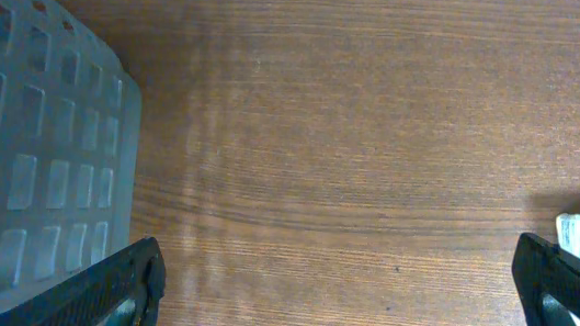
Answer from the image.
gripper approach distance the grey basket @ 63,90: 13.0 cm
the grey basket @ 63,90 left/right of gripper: left
